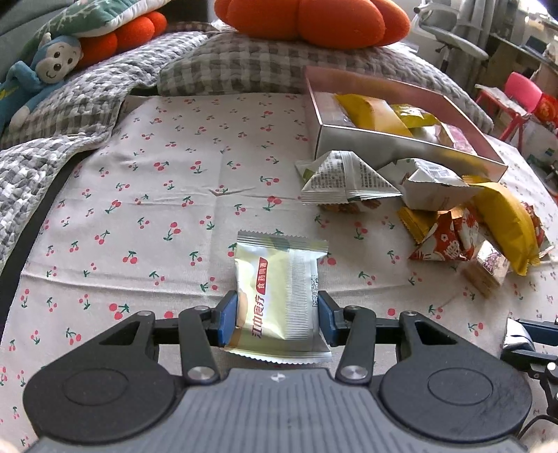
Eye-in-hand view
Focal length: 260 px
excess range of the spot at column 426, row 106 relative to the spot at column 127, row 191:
122 millimeters
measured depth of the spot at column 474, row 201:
212 millimeters
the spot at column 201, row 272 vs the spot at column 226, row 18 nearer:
the spot at column 201, row 272
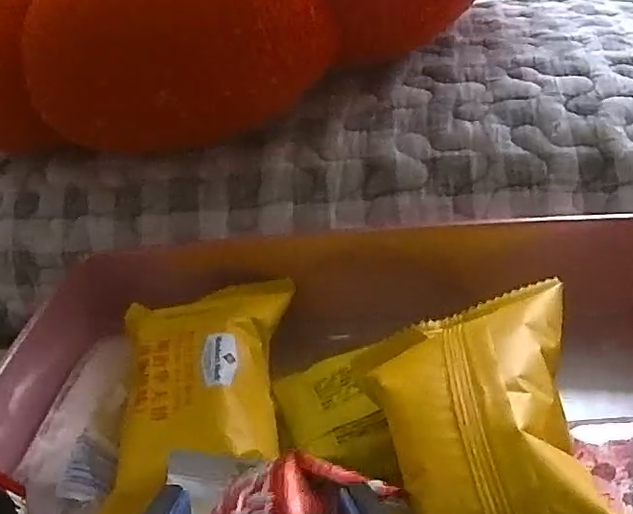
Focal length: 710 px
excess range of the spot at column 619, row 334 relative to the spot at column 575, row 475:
112 millimeters
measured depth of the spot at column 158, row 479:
219 millimeters
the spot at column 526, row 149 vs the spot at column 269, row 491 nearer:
the spot at column 269, row 491
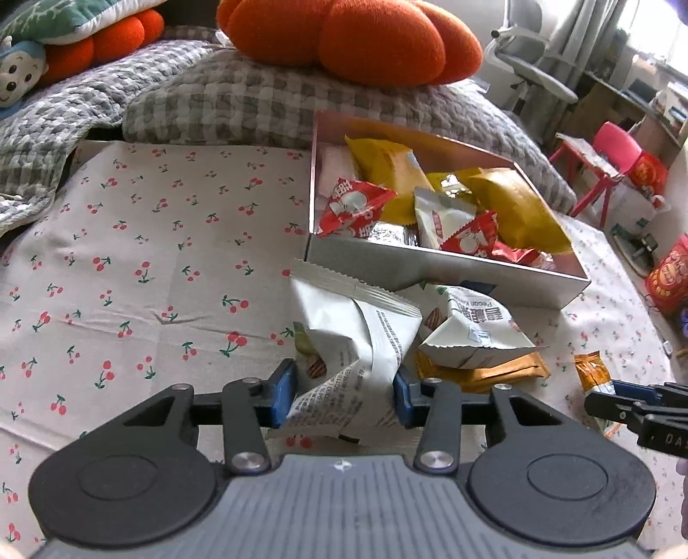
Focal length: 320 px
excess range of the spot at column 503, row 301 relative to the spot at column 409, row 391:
131 millimeters
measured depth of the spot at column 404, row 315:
152 millimeters
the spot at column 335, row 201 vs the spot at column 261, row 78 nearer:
the spot at column 335, row 201
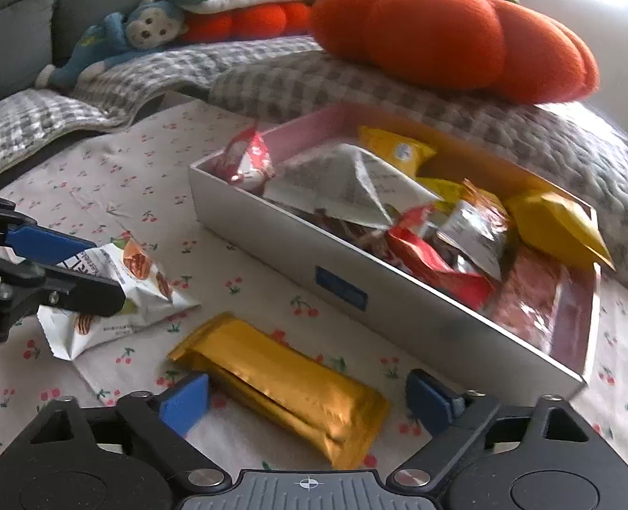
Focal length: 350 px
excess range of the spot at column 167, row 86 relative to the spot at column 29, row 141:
110 millimeters
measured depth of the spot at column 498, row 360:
132 millimeters
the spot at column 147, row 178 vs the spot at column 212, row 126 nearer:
the spot at column 147, row 178
